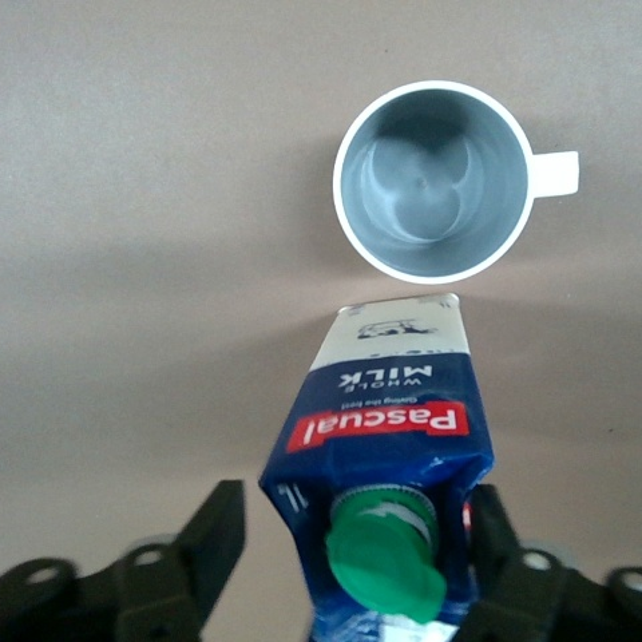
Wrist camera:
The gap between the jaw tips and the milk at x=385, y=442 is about 4.0 centimetres.
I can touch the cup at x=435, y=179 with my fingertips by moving 3.7 centimetres to the right, 13.5 centimetres up and 15.0 centimetres forward.
